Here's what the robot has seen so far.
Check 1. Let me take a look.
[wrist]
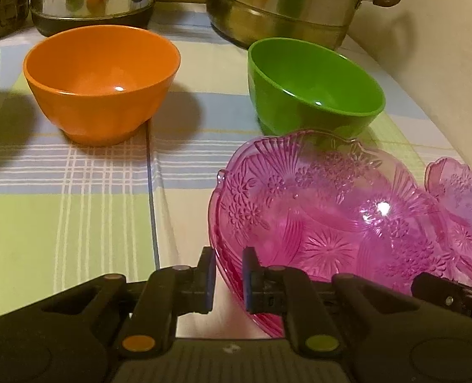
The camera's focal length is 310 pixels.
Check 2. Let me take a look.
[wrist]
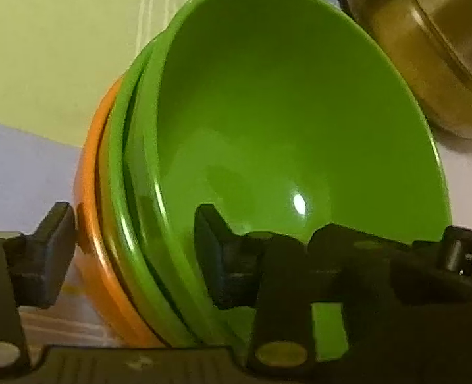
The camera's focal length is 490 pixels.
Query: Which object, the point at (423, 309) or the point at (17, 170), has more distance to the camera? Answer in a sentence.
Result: Between the point at (423, 309) and the point at (17, 170), the more distant from the lens is the point at (17, 170).
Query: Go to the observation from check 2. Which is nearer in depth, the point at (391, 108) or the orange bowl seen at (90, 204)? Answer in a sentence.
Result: Between the point at (391, 108) and the orange bowl seen at (90, 204), the one that comes first in depth is the orange bowl seen at (90, 204).
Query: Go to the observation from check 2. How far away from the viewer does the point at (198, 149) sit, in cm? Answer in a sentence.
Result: The point at (198, 149) lies at roughly 20.5 cm from the camera.
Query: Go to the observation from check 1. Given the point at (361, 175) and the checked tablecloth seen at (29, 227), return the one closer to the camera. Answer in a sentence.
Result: Of the point at (361, 175) and the checked tablecloth seen at (29, 227), the lower depth value goes to the checked tablecloth seen at (29, 227).
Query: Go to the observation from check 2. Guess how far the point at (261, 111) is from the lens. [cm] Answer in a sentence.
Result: The distance from the camera to the point at (261, 111) comes out to 21.7 cm.
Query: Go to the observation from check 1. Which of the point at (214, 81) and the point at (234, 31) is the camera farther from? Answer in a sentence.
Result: Out of the point at (214, 81) and the point at (234, 31), the one further from the camera is the point at (234, 31).
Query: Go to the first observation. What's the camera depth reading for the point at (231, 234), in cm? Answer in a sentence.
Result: The image puts the point at (231, 234) at a depth of 19.1 cm.
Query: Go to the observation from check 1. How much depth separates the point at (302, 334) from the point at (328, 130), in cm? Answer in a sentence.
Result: The point at (328, 130) sits deeper in the scene than the point at (302, 334), by 19.6 cm.
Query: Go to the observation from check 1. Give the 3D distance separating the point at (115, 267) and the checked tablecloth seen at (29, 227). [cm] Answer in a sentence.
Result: Between the point at (115, 267) and the checked tablecloth seen at (29, 227), the distance is 7.9 cm.
